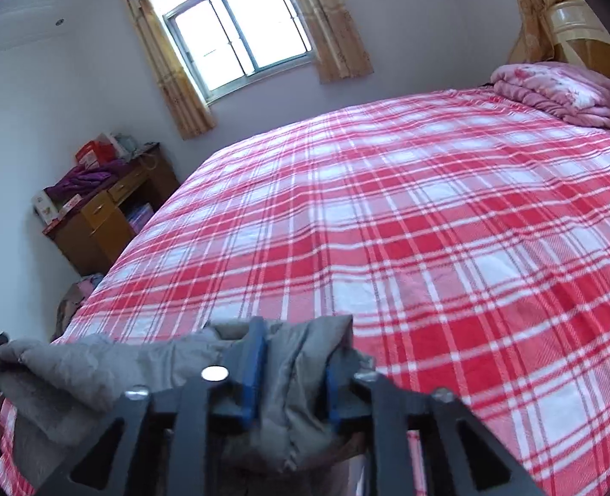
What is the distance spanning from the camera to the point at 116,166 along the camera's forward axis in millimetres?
1490

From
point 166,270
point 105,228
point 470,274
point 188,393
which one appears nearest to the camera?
point 188,393

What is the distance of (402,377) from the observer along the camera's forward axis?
0.180 m

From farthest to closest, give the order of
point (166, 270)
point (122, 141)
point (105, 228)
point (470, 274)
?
point (122, 141) → point (105, 228) → point (166, 270) → point (470, 274)

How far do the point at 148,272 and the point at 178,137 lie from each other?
1.991 meters

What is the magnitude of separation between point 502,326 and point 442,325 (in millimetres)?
59

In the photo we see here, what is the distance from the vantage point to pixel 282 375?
0.089 m

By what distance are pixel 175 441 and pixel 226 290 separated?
12.20 inches

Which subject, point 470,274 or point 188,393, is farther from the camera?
point 470,274

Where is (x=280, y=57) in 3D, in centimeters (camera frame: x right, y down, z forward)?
(-16.5, -151.3, 167.0)

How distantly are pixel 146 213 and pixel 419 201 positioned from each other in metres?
2.056

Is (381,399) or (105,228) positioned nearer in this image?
(381,399)

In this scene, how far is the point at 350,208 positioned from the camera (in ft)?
1.322

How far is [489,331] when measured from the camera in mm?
177

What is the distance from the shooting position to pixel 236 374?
7.7cm

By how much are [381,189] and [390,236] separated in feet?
0.426

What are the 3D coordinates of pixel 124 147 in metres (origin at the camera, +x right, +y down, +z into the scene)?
(-1.650, -0.954, 1.874)

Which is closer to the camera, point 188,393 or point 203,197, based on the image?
point 188,393

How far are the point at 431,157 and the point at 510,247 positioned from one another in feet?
0.945

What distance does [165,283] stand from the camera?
1.374 ft

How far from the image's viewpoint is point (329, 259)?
0.323 metres

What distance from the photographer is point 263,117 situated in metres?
1.891

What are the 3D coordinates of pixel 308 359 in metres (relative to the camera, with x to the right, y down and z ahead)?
(0.002, 0.042, 0.093)
